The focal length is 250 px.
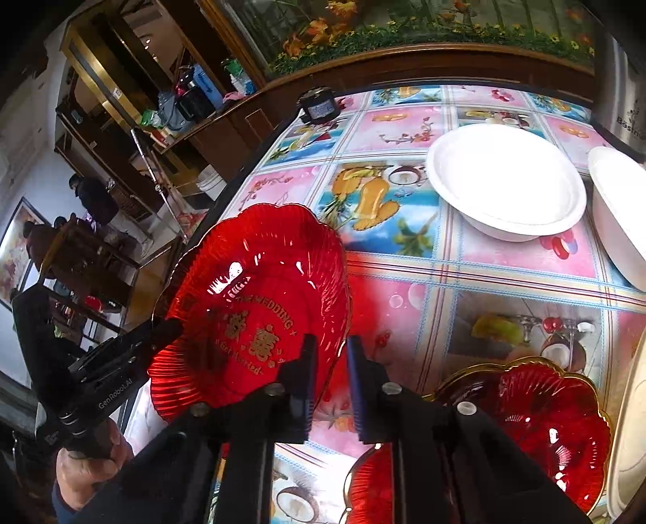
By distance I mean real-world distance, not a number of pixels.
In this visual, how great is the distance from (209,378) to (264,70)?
1425 mm

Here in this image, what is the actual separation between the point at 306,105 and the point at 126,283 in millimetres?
1191

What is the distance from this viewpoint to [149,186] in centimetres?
262.2

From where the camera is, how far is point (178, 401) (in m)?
0.165

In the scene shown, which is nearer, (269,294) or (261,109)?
(269,294)

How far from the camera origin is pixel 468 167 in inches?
6.99

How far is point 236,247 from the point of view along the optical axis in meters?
0.231

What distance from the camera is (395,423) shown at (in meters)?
0.064

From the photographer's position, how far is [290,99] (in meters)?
1.037

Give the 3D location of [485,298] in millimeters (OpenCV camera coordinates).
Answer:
(105, 14, 144)

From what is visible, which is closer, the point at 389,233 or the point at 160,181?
the point at 389,233

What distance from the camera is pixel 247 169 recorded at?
0.383 m

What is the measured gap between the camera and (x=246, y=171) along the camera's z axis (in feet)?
1.235

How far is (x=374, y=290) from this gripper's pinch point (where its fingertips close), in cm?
6.7

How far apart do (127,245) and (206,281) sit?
3.304 m

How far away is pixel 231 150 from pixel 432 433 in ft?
5.244

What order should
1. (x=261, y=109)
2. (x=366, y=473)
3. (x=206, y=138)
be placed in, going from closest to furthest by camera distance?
(x=366, y=473)
(x=261, y=109)
(x=206, y=138)

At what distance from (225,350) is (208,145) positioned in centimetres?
154.6

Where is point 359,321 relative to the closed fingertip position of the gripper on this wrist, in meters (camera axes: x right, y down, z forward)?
(0.020, -0.005, 0.045)

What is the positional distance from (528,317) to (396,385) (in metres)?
0.117

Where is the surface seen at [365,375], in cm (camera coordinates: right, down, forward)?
(1.4, 3.8, 8.9)

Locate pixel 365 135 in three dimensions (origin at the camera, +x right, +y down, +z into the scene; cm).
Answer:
(4.9, -19.6, 30.0)

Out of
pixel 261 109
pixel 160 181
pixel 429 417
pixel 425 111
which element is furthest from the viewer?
pixel 160 181

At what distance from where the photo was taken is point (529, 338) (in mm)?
118

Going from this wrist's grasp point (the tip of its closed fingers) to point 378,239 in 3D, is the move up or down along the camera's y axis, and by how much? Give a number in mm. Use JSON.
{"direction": "up", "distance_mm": 68}

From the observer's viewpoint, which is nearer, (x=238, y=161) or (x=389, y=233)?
(x=389, y=233)

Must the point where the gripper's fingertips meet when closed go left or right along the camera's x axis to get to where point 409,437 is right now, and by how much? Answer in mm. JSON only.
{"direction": "right", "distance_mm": 21}
